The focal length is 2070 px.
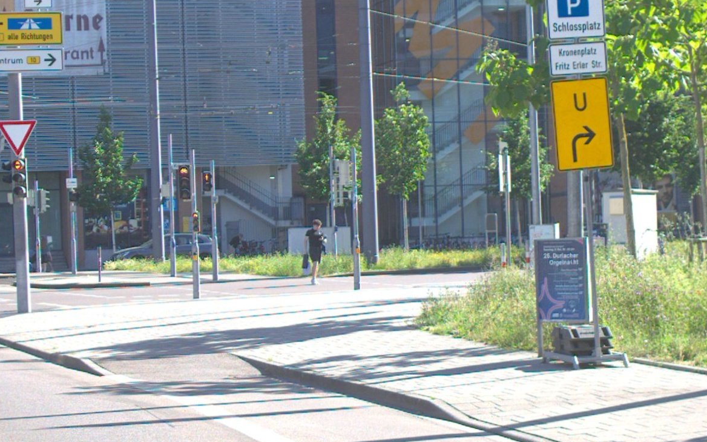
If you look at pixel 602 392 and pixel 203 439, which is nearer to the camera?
pixel 203 439

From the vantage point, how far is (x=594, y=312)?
865 inches

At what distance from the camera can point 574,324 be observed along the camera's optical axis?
22061 mm

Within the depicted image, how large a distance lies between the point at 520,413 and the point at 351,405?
7.00 feet

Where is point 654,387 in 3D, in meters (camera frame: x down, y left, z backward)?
(1.47, -2.67, -18.54)

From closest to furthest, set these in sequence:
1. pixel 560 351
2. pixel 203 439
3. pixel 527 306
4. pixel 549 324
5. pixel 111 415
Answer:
pixel 203 439
pixel 111 415
pixel 560 351
pixel 549 324
pixel 527 306

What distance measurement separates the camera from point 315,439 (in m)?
15.8

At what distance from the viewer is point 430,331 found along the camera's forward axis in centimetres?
2754

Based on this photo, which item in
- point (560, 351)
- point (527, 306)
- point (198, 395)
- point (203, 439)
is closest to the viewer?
point (203, 439)

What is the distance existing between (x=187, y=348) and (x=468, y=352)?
495 cm

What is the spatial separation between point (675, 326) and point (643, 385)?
4797 millimetres

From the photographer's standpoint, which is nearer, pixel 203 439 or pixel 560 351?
pixel 203 439

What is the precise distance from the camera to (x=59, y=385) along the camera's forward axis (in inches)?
863

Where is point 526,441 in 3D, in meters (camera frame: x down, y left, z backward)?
(1.64, -1.30, -15.62)

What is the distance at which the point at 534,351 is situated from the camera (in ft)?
76.2

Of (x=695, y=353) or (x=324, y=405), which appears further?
(x=695, y=353)

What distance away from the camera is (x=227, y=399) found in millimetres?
19919

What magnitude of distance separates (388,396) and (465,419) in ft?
7.75

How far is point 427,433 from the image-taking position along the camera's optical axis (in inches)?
639

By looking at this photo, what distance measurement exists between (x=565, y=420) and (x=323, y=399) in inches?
148

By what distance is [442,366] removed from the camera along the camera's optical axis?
22170 mm

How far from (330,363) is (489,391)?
5.10 metres

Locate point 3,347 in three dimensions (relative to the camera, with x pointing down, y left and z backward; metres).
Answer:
(1.85, 5.12, -30.21)
